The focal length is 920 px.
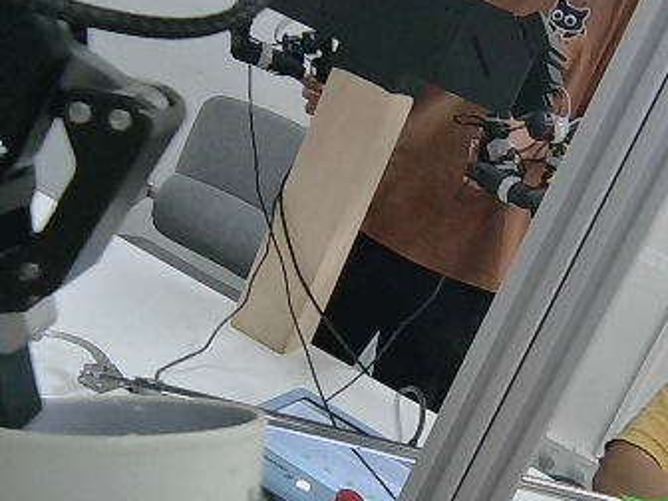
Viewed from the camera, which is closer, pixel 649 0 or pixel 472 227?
pixel 649 0

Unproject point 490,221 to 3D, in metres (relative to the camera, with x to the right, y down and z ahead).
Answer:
(0.277, -0.051, 1.619)

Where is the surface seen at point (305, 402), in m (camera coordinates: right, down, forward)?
(-0.035, 0.186, 1.119)

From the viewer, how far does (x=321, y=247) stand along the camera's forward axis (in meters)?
1.274

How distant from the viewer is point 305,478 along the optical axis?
929mm

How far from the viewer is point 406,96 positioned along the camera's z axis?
1.240 meters

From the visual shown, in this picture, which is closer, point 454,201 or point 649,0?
point 649,0

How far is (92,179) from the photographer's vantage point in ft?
0.721

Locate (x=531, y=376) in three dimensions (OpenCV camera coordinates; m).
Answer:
(0.114, 0.073, 0.523)

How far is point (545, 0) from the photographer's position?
1627 mm

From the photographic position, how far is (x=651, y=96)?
19.09 inches

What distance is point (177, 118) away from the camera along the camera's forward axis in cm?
22.4

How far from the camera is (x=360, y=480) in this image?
97.2 centimetres

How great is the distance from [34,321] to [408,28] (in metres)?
1.007

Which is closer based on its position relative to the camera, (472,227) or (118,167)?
(118,167)

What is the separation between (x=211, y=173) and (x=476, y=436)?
2070 mm

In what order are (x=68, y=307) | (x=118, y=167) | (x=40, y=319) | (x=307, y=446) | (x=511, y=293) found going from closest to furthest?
(x=118, y=167) < (x=40, y=319) < (x=511, y=293) < (x=307, y=446) < (x=68, y=307)

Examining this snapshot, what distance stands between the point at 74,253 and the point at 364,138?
1.022 metres

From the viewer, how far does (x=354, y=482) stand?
0.967 meters

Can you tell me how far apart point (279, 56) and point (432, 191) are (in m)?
0.457

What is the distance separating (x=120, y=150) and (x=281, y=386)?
100.0 centimetres

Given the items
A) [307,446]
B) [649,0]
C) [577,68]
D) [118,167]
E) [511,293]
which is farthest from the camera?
[577,68]

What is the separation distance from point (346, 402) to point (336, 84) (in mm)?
427
